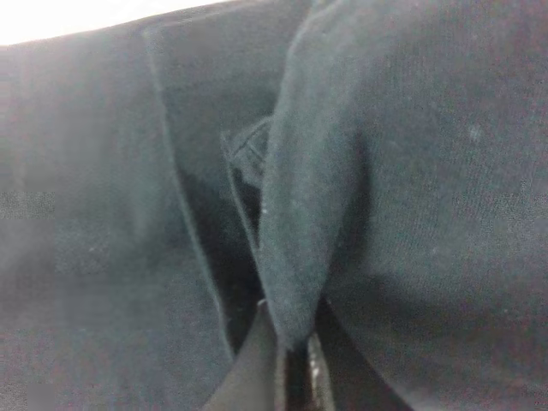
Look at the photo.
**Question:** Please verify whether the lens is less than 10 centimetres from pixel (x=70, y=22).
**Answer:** no

